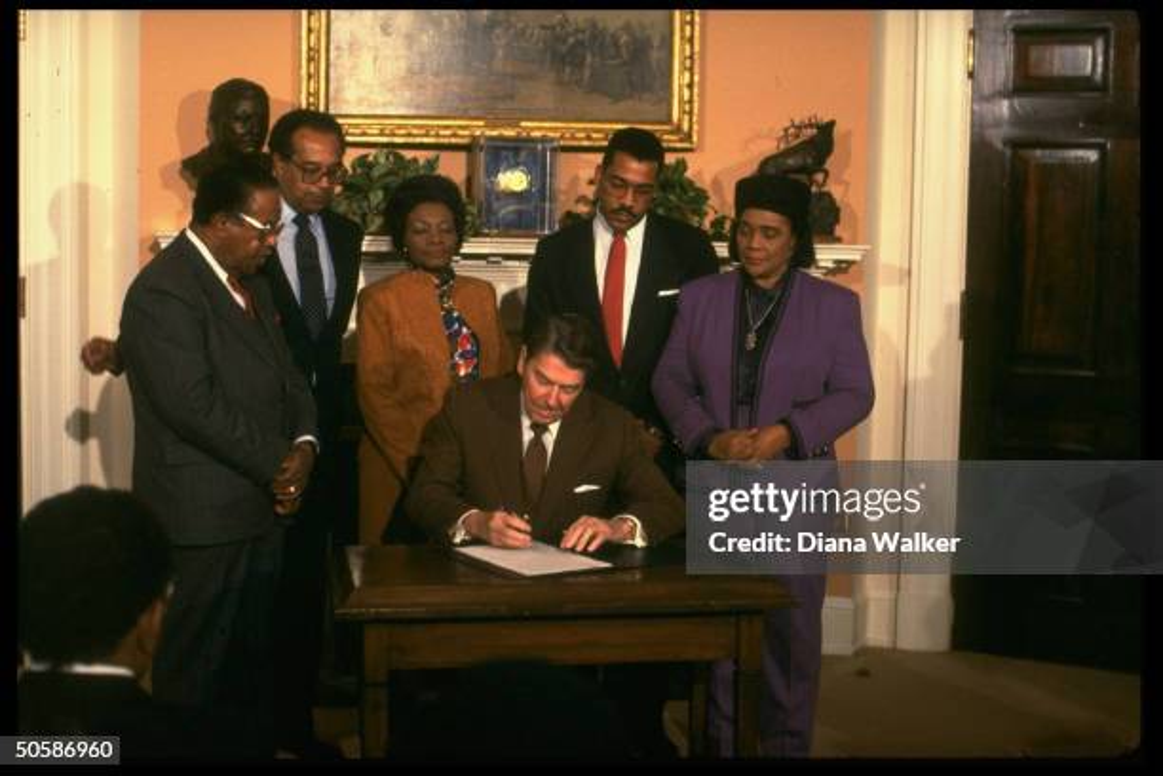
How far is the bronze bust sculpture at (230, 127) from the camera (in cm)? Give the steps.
Endpoints: (240, 77), (192, 189)
True size: about 38.6 cm
Size in pixels = sqrt((240 - 192)^2 + (189 - 77)^2) = 122 px
Focal length: about 1550 px
Depth = focal length * true size / size in pixels = 1550 * 38.6 / 122 = 490.4 cm
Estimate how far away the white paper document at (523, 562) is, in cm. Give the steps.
Endpoints: (453, 550), (612, 566)
True size: about 34.5 cm
Size in pixels = sqrt((612 - 453)^2 + (566 - 550)^2) = 160 px
Depth = focal length * true size / size in pixels = 1550 * 34.5 / 160 = 334.2 cm
